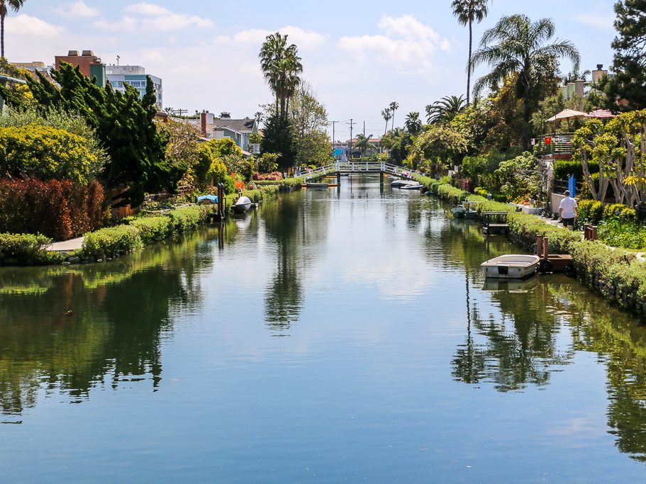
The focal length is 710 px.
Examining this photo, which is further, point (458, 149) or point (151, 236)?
point (458, 149)

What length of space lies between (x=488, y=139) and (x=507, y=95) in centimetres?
467

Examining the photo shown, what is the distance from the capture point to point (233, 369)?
519 inches

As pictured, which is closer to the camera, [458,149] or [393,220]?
[393,220]

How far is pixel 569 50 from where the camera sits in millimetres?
54050

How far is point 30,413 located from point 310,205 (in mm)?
51835

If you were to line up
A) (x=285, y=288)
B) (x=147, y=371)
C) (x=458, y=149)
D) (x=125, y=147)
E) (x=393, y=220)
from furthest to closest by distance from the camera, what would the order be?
1. (x=458, y=149)
2. (x=393, y=220)
3. (x=125, y=147)
4. (x=285, y=288)
5. (x=147, y=371)

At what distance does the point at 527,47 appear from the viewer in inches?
2126

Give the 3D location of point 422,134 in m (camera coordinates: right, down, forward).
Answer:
(10.41, -11.15, 73.45)

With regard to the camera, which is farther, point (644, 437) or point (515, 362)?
point (515, 362)

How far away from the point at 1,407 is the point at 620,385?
10.1m

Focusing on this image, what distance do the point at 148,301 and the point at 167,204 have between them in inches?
984

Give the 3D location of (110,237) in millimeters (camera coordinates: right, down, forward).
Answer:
(-8317, -166, 27807)

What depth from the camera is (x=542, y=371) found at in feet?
42.3

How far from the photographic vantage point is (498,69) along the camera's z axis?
54.4 m

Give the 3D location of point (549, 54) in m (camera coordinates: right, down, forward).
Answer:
(17.39, -14.45, 54.08)

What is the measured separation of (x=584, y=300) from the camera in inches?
757

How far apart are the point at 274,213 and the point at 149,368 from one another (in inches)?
1571

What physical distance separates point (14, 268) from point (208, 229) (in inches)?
649

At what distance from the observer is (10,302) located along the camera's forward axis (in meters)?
19.4

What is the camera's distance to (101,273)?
24482 millimetres

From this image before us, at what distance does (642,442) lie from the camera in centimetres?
946

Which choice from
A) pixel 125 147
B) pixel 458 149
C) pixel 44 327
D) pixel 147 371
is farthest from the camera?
pixel 458 149
